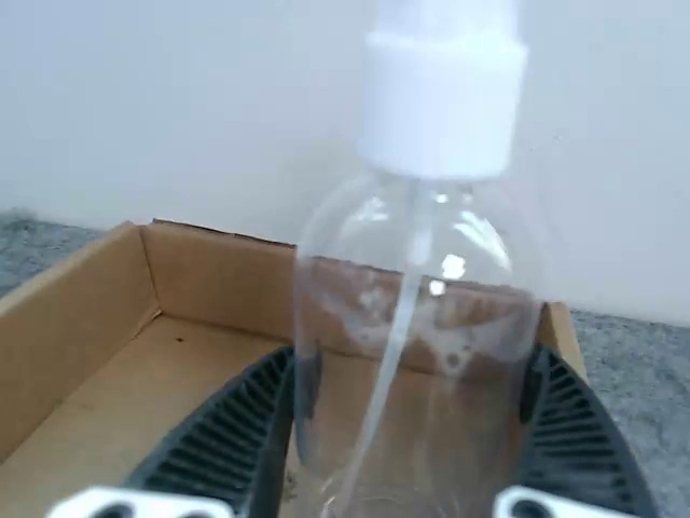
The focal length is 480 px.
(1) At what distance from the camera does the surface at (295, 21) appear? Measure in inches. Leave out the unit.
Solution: 7.6
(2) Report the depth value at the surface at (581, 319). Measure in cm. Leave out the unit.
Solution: 21.5
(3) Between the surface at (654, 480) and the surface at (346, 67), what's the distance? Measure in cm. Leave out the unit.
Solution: 18.0
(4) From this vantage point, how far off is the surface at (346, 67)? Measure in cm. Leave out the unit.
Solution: 19.8
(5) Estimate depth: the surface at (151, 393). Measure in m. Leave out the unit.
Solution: 0.163
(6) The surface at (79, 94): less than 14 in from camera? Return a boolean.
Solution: true
